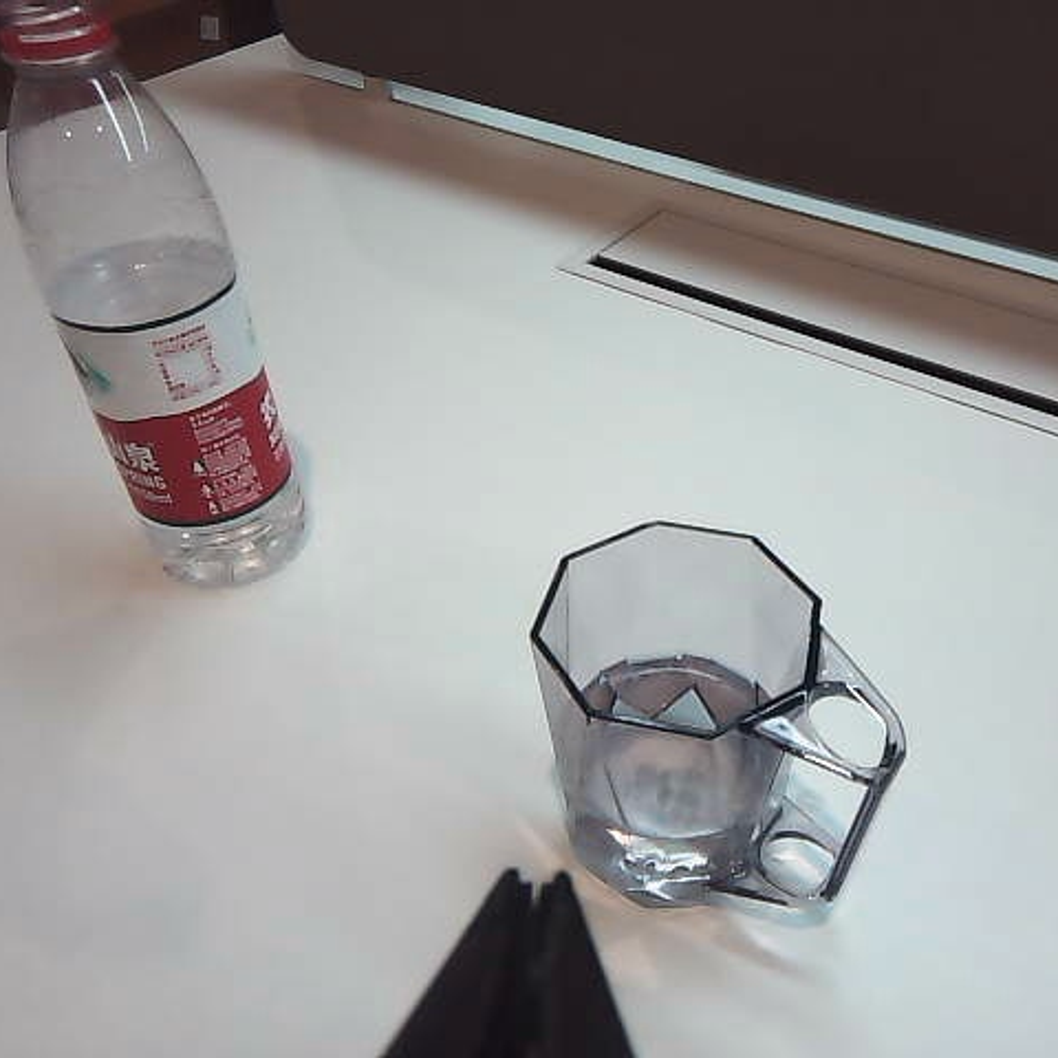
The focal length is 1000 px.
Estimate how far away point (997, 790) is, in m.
0.351
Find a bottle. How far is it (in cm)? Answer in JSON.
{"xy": [148, 309], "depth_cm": 33.5}
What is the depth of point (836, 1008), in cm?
29.5
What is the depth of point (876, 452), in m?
0.493
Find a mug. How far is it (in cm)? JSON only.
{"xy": [688, 706], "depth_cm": 32.4}
